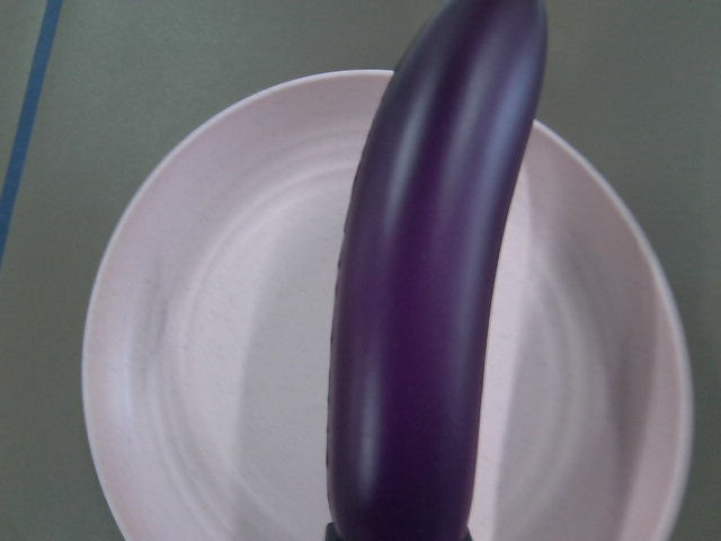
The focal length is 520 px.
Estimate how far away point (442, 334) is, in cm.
11.1
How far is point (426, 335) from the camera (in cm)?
11.0
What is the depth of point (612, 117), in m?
0.234
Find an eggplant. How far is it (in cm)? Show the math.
Position in the image: (434, 183)
Edge pixels: (340, 253), (493, 279)
Size in the image = sqrt((493 - 340)^2 + (279 - 253)^2) = 155 px
Actual size ≈ 3.6 cm
Depth = focal length * actual size / size in the image = 520 * 3.6 / 155 = 12.1 cm
